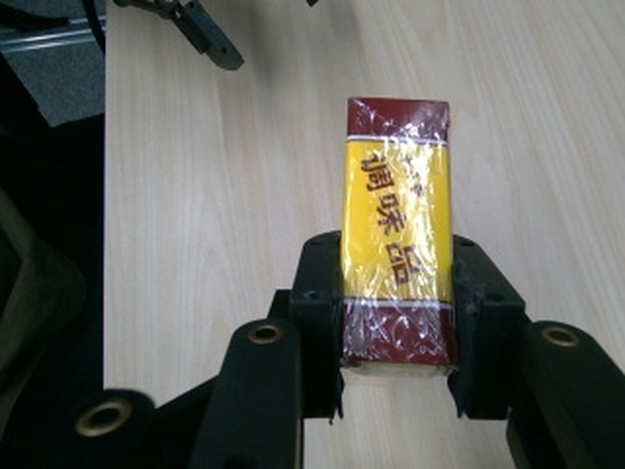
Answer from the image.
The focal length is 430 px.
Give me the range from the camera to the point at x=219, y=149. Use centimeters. 29.9
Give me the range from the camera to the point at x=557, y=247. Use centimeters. 24.9
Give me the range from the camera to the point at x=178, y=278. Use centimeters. 27.2
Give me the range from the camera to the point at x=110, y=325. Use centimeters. 26.7
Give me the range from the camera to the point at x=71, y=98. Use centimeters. 114.3
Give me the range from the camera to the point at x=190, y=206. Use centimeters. 28.7
